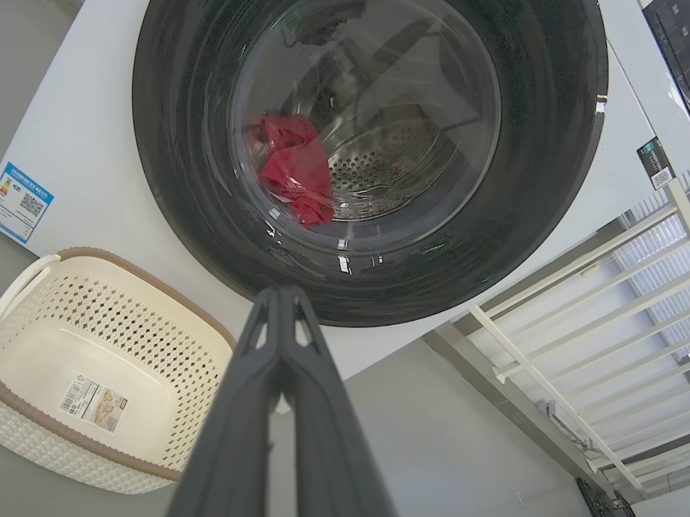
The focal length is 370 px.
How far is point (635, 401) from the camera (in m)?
1.379
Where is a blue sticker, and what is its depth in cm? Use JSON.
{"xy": [20, 199], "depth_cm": 44.6}
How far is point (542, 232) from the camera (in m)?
0.391
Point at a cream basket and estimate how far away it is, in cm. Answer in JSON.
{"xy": [92, 329], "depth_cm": 49.6}
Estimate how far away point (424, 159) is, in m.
0.442
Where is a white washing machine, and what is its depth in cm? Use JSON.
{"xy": [304, 157], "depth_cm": 50.1}
